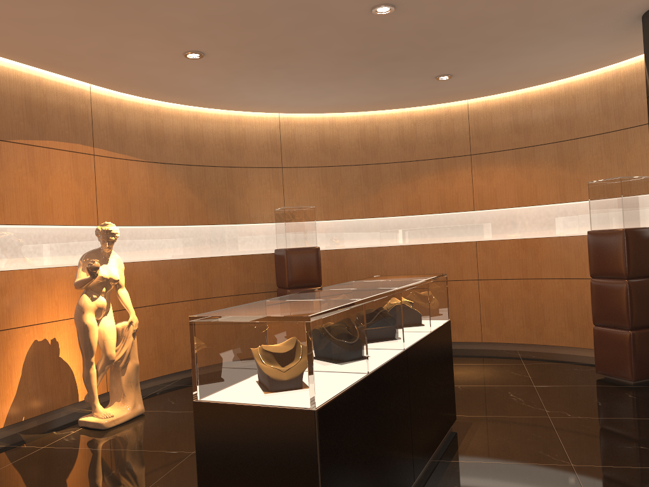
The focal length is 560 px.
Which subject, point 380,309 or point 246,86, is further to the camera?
point 246,86

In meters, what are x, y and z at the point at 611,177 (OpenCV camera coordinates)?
(3.25, -0.75, 6.36)

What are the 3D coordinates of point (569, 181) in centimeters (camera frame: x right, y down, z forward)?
(294, -74, 675)

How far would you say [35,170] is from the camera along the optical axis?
5267 mm

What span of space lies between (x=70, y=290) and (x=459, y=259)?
15.7 ft

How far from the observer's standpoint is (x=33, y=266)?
5193mm

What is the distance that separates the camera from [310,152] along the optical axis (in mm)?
7733

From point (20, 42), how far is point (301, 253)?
11.7 ft

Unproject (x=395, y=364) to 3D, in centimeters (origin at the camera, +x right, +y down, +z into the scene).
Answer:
(40, 68, 316)

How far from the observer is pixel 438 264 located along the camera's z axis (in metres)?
7.66

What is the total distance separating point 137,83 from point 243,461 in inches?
183

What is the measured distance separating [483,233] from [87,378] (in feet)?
16.5

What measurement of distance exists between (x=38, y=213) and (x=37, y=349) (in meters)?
1.26

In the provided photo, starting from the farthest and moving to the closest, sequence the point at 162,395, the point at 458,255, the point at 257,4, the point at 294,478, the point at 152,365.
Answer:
the point at 458,255 → the point at 152,365 → the point at 162,395 → the point at 257,4 → the point at 294,478

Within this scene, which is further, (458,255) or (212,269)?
(458,255)

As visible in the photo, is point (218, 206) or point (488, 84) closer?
point (488, 84)

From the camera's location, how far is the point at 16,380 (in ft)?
16.3

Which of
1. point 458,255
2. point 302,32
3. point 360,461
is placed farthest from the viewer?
point 458,255

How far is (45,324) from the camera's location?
5.27 m

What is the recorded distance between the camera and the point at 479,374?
6.15 meters

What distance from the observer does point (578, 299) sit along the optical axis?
6733mm

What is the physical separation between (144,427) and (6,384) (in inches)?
49.3

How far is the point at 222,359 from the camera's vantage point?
2.42m
